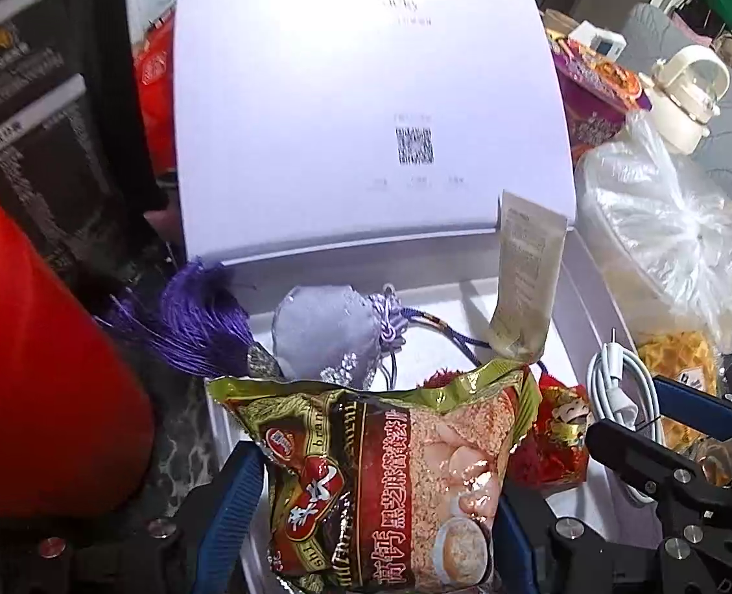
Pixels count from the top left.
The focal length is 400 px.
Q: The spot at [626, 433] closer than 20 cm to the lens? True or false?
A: True
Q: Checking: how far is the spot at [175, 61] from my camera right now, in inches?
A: 5.9 in
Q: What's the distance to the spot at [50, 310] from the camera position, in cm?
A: 9.2 cm
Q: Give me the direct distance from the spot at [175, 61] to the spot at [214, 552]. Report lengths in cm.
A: 19.6 cm
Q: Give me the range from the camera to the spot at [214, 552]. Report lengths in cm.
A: 6.7 cm
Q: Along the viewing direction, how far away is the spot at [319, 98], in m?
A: 0.172 m
